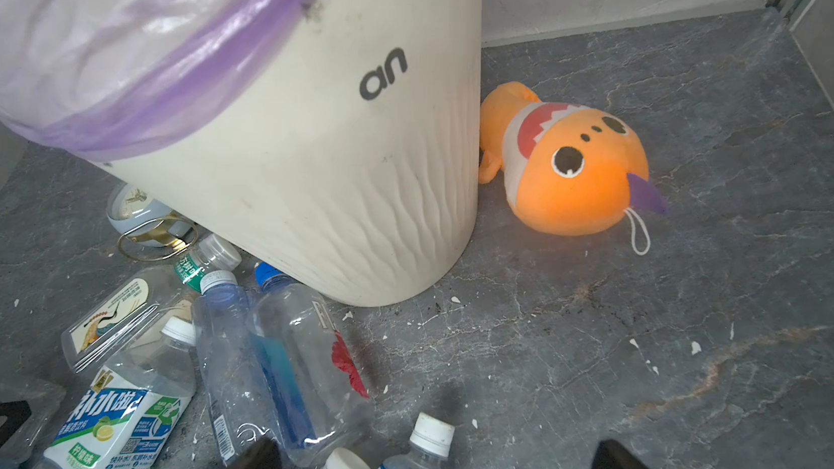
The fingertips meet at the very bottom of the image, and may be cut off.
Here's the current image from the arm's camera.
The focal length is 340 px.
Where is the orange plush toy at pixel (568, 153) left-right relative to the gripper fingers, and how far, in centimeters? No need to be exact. Right: 10 centimeters.
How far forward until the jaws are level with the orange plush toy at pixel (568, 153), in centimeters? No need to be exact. About 21 centimeters.
